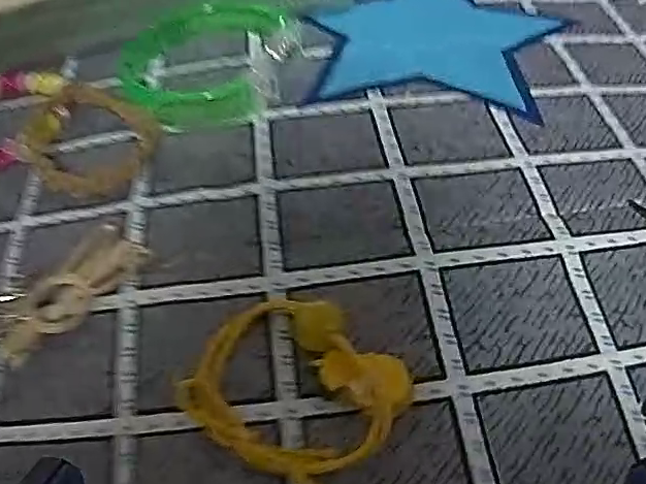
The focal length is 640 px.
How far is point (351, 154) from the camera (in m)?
0.212
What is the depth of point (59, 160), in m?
0.218
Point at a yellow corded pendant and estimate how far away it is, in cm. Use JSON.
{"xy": [370, 382], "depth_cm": 15.3}
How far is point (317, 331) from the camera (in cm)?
16.4
